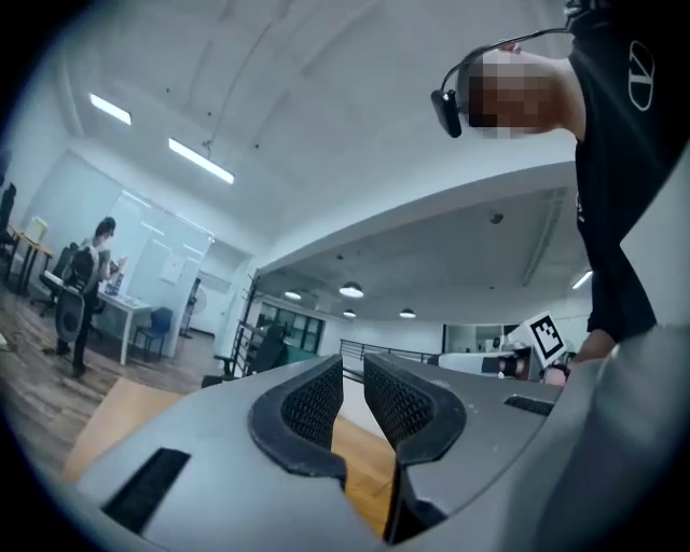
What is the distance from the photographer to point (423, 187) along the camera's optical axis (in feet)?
3.679

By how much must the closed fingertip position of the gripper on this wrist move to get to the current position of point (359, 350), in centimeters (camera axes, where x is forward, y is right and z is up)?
(747.7, 41.0, -365.3)

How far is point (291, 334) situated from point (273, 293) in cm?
218.8

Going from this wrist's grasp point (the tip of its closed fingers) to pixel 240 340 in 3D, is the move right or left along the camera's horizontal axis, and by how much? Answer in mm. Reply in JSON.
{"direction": "left", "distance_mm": 1577}

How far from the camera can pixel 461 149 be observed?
1.005 meters

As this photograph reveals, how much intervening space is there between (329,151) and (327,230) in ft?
5.570

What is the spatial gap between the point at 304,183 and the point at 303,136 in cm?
100.6

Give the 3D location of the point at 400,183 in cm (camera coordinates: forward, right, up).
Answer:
(132.8, 44.5, 82.7)

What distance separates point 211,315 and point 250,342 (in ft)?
11.904

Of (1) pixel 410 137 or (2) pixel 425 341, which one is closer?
(1) pixel 410 137

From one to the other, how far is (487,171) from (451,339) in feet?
25.203

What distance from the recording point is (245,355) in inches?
93.77

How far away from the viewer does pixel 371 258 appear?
4381 millimetres

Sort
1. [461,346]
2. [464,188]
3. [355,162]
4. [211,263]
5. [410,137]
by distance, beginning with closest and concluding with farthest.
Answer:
[464,188] → [410,137] → [355,162] → [211,263] → [461,346]

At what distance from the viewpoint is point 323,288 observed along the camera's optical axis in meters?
6.802

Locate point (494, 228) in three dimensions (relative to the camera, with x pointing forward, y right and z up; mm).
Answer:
(2290, 2535, 843)

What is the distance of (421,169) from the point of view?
122.7 centimetres

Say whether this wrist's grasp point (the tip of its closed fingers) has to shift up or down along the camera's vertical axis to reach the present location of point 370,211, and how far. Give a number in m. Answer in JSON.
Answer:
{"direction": "up", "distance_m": 0.635}

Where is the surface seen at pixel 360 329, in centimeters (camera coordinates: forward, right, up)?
(801.2, 48.6, -272.8)

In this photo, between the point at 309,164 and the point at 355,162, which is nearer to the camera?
the point at 355,162

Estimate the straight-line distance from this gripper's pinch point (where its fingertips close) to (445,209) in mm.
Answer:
1366

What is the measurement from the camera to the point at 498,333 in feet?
17.596

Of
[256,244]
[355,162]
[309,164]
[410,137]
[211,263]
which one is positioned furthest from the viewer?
[211,263]

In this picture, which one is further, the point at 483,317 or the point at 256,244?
the point at 483,317

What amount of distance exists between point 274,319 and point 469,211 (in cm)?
752.7

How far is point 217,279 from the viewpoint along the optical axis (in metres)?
4.708

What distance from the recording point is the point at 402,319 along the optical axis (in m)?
7.242
